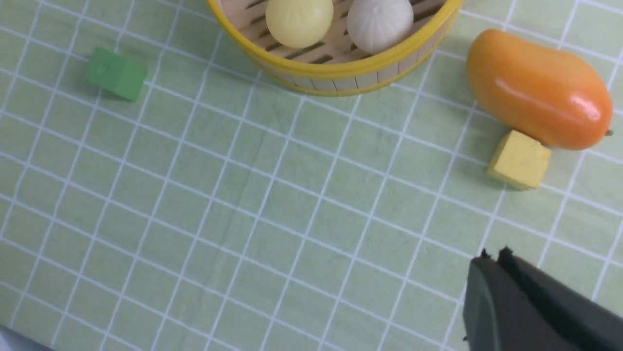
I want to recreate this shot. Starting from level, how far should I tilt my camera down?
Approximately 78 deg
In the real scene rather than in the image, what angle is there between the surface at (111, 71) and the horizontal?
Approximately 1 deg
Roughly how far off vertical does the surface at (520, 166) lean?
Approximately 89 deg
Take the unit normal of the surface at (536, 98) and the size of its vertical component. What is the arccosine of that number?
Approximately 28 deg
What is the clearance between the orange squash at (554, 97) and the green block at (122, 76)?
Approximately 29.8 cm
